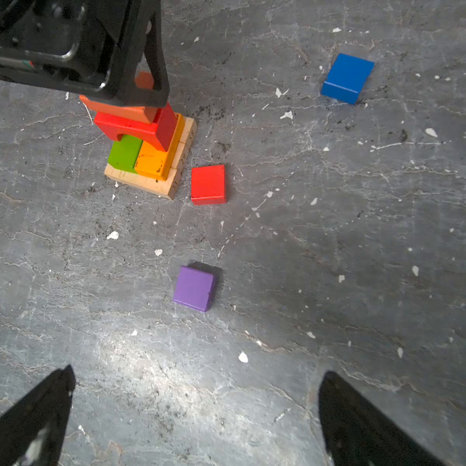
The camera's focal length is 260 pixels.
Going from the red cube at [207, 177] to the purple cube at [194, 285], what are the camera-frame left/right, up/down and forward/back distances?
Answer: Left 1.2 cm, then down 8.8 cm, then back 1.5 cm
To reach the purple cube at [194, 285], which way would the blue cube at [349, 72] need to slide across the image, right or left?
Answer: Left
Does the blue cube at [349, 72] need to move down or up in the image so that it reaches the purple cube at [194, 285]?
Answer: Down
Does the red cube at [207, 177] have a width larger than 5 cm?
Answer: Nope
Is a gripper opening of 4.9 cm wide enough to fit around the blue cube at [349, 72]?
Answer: Yep
